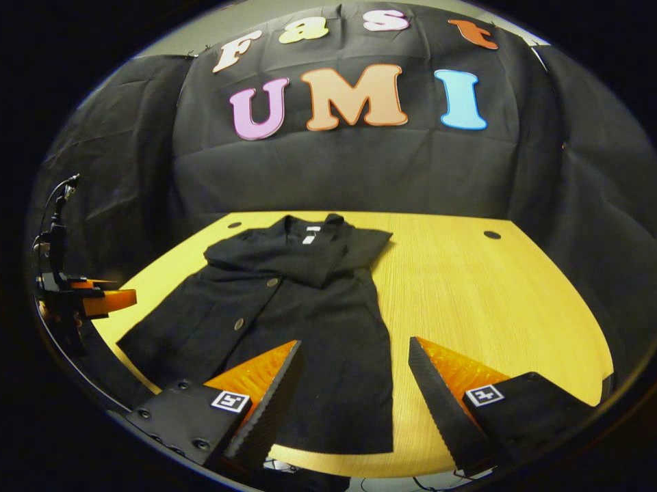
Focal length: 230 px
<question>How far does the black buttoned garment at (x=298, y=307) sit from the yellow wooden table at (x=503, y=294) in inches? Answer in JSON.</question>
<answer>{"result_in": 14}</answer>
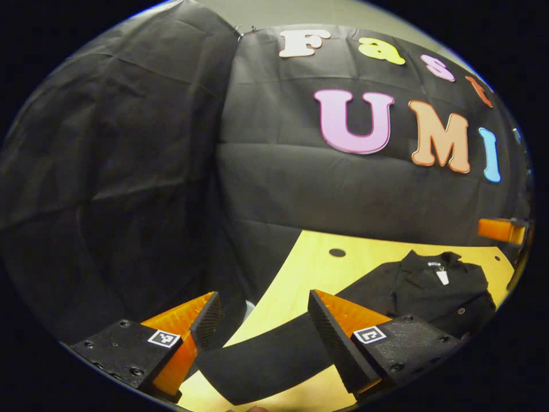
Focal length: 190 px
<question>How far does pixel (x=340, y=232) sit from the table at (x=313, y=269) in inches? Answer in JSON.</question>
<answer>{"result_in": 12}</answer>
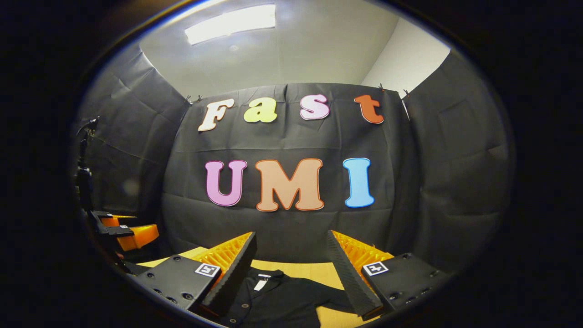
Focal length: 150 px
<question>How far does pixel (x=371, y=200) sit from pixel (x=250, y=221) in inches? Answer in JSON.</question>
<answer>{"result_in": 26}</answer>
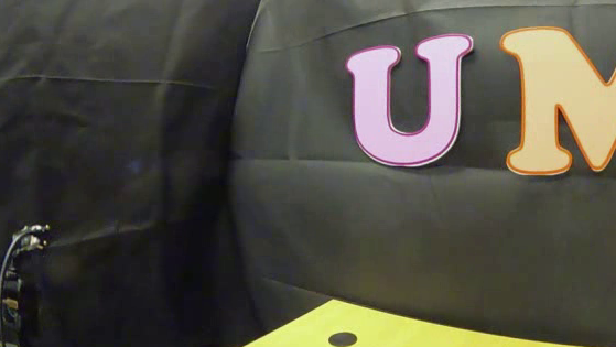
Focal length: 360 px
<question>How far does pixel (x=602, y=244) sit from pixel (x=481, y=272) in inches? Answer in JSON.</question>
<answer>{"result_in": 10}</answer>
